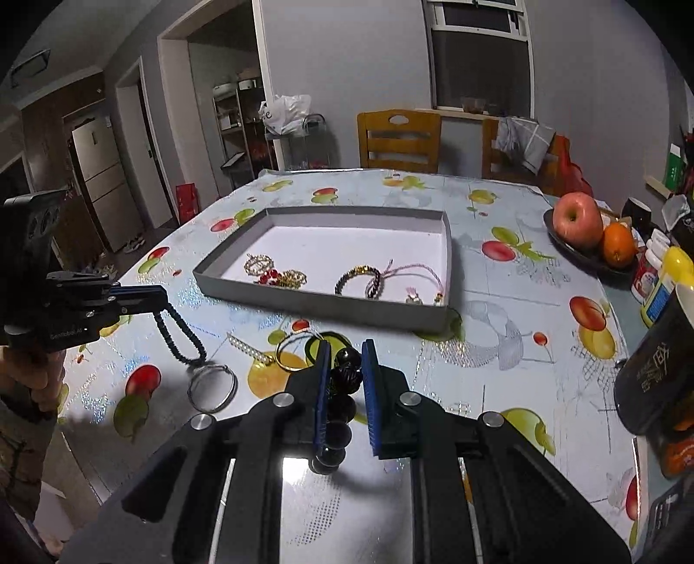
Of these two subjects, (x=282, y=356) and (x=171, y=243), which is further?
(x=171, y=243)

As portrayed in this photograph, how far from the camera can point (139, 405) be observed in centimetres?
18.7

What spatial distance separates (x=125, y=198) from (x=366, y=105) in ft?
10.179

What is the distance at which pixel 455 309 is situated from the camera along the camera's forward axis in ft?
0.835

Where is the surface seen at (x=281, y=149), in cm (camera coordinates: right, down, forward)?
(-39.1, -85.0, 149.3)

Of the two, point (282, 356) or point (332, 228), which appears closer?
point (282, 356)

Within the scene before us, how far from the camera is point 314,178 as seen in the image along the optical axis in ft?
2.126

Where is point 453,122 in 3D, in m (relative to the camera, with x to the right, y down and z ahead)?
(0.534, -0.790, 1.050)

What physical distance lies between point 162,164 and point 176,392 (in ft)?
9.171

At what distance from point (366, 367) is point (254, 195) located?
0.609 m

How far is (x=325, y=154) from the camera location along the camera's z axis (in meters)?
1.422

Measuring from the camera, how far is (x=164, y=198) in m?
2.776

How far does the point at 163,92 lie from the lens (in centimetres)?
143.9

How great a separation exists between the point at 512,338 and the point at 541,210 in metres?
0.375

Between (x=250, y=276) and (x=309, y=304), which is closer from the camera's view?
(x=309, y=304)

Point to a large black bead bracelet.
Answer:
(345,375)

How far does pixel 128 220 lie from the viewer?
2503 millimetres

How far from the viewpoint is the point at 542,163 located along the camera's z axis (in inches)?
32.38
